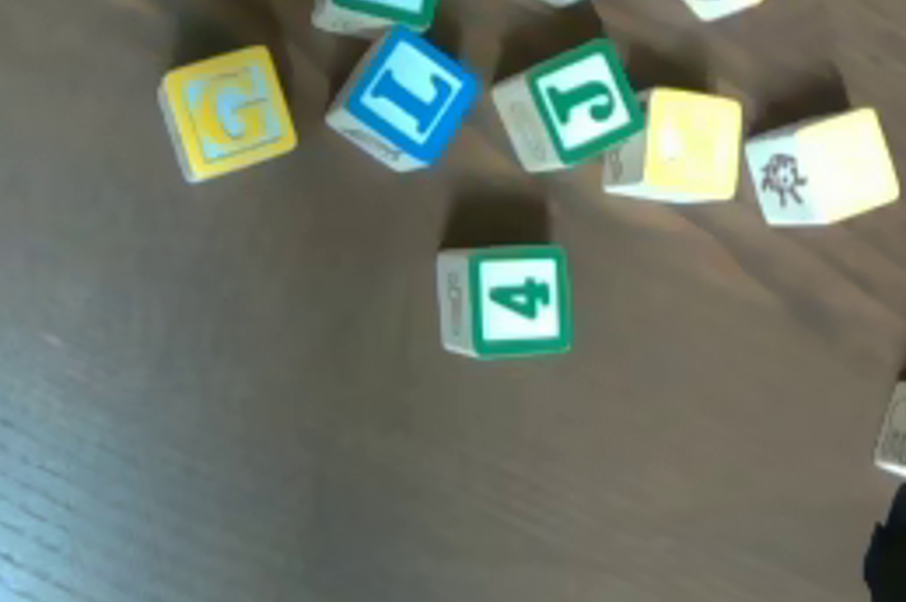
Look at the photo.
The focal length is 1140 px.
If you walked around to the far side and faced the camera, would the yellow cube at (673, 162) be on your right or left relative to the blue-lettered cube at (400, 110)?
1: left 2: right
1: left
In a mirrored, selfie-style preview of this shot, which way from the yellow cube at (673, 162) is the blue-lettered cube at (400, 110): left or right?
1: left 2: right
2: right
